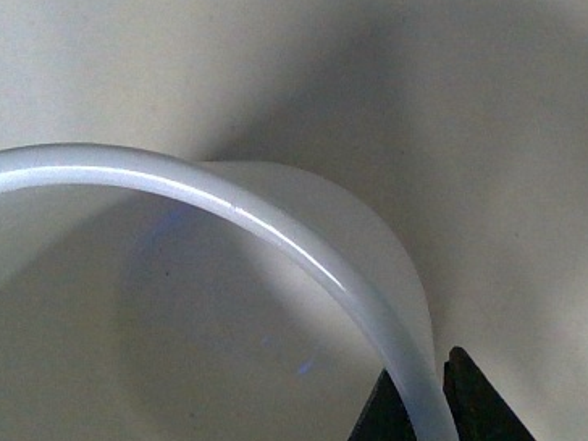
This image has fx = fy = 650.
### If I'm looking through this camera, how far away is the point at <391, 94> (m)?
0.152

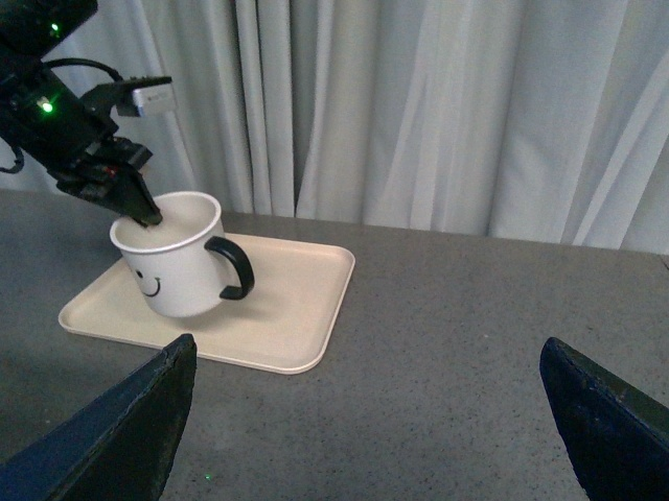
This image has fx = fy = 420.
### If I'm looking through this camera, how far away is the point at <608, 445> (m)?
0.077

